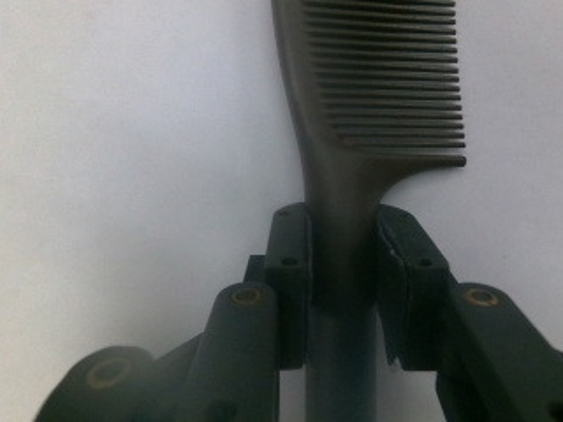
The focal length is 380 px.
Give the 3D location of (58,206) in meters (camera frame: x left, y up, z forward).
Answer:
(0.066, 0.001, 0.117)

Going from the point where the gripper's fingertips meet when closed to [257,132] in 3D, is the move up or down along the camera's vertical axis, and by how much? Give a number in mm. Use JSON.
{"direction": "up", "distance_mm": 29}

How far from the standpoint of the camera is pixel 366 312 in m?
0.085

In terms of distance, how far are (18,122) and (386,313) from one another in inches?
4.61

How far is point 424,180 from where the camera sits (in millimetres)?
97

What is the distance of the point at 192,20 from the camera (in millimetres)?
111

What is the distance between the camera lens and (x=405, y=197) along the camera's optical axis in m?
0.093

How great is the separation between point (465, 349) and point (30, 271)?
0.121 metres

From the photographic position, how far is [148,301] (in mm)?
116

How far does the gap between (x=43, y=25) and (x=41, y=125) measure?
0.096 ft

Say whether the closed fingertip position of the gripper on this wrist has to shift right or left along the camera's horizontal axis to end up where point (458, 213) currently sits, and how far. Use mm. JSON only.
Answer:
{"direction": "right", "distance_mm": 34}

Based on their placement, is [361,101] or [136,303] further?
[136,303]

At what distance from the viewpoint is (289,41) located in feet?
0.280

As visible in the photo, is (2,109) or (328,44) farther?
(2,109)

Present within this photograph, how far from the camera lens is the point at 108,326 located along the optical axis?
0.117 meters

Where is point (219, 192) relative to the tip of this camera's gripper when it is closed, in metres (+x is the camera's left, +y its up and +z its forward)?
(0.034, 0.012, 0.001)

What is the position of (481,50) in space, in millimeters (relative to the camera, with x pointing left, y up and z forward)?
(-56, 45, 103)

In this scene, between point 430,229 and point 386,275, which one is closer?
point 386,275

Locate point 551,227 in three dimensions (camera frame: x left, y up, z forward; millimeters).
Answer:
(-76, -5, 103)

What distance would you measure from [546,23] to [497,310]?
0.290 ft

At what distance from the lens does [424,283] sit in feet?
0.221

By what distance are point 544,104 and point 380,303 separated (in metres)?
0.075

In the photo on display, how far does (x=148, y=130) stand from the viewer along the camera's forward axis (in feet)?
0.373

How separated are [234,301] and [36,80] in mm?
97

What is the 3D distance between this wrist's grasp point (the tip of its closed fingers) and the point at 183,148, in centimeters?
5.0
